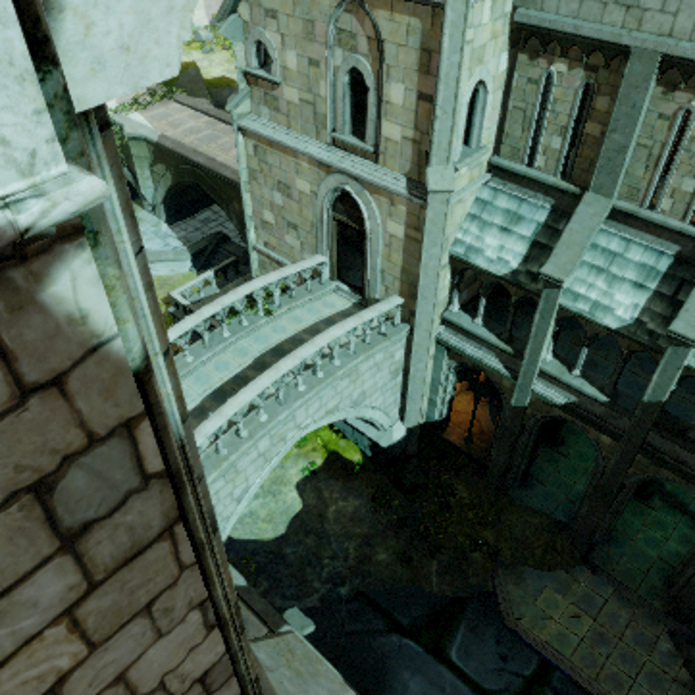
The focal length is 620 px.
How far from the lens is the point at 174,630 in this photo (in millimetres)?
2758

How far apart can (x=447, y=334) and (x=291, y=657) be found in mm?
14776

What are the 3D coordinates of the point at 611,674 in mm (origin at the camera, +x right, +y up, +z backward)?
(7441, -9295, -17814)

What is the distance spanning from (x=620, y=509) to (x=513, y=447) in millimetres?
3595

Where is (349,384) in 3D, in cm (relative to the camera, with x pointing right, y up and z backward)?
(2, -106, -1770)

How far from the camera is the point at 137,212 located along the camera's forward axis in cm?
3298

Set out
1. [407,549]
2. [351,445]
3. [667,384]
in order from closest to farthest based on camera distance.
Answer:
[667,384]
[407,549]
[351,445]

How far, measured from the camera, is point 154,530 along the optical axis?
2.29 m

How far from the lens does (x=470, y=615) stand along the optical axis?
757 inches

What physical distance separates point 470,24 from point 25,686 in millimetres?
14487

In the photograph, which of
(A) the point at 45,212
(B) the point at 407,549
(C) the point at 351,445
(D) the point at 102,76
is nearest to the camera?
(A) the point at 45,212

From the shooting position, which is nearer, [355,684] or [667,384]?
[667,384]

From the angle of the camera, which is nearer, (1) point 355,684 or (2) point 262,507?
(1) point 355,684

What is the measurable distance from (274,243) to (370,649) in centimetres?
1345

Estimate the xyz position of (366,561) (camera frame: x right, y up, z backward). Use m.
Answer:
(0.59, -7.05, -20.33)

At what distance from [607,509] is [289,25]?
632 inches

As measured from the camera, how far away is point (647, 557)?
20.2 m

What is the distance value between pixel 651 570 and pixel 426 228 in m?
13.2

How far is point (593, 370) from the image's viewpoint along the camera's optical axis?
1895cm

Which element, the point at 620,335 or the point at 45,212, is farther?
the point at 620,335

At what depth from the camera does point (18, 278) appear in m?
1.41

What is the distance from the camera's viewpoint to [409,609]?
1934 cm

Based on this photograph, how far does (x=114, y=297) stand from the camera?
1.65 meters
